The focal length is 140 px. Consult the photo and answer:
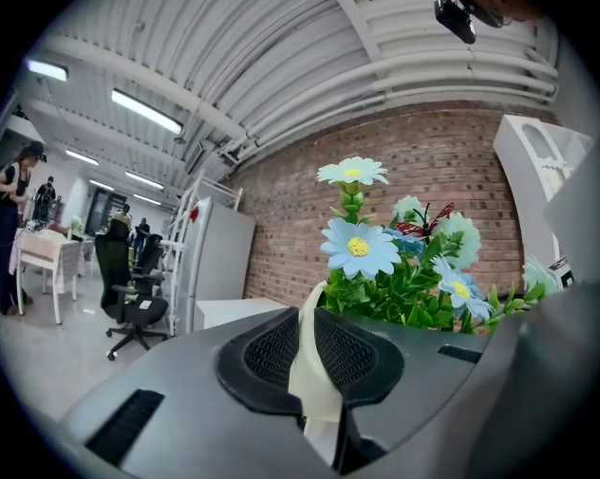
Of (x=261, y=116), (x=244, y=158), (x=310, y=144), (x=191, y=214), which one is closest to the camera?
(x=191, y=214)

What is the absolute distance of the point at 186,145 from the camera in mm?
2037

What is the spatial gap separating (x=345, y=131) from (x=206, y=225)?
4.965 feet

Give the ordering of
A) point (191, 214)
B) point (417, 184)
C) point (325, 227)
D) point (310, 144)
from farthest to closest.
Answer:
point (310, 144), point (191, 214), point (325, 227), point (417, 184)

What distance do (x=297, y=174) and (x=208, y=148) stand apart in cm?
177.3

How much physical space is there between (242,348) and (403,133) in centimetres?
140.5

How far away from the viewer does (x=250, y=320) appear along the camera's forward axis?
79 millimetres

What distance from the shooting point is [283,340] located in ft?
0.260

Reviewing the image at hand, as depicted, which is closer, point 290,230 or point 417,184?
point 417,184

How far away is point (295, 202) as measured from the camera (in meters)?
1.301

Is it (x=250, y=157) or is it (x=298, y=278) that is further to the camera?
(x=250, y=157)

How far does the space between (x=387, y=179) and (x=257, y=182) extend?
61.27 inches

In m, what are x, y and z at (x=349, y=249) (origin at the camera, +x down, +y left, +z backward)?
(0.008, -0.036, -0.101)

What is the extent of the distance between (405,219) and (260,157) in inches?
91.41

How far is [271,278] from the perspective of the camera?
1.282 metres

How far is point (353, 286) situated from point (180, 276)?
166.5 centimetres

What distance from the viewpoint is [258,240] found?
151.4 cm

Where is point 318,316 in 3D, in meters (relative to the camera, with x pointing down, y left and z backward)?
(0.055, -0.013, -0.095)

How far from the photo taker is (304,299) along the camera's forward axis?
3.394 ft

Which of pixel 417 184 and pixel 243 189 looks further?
pixel 243 189

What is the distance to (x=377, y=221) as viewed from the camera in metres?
0.844

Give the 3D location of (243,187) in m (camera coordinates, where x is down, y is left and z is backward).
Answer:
(-0.800, 0.866, -2.048)

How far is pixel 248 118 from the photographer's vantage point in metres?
1.562
